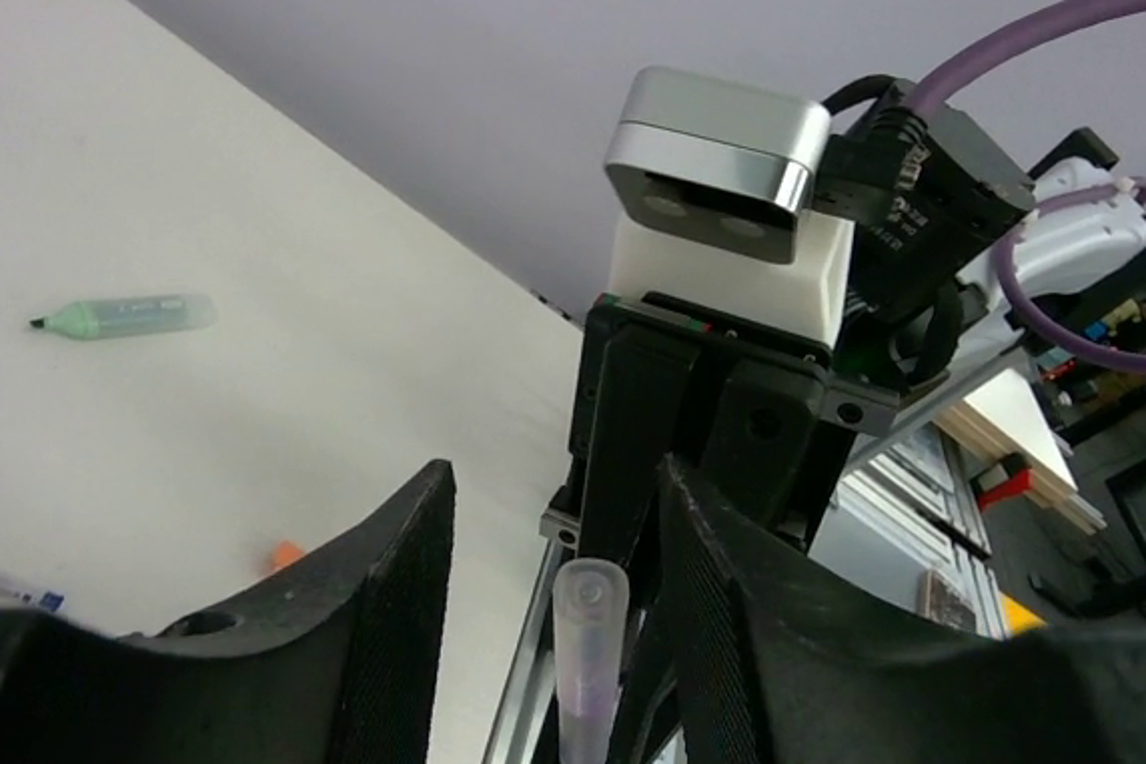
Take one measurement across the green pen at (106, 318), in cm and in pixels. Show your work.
Physical size ≈ 10.4 cm
Edge pixels: (30, 325), (212, 310)
Size in pixels = √((212 - 30)² + (325 - 310)²) = 183 px
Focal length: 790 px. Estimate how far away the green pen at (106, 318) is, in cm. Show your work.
Depth = focal length · physical size / size in pixels = 790 · 10.4 / 183 = 44.9 cm
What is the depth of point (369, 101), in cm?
75.1
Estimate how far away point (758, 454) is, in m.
0.181
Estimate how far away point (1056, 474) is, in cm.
109.0
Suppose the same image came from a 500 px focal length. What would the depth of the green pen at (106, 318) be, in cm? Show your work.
Depth = focal length · physical size / size in pixels = 500 · 10.4 / 183 = 28.4 cm
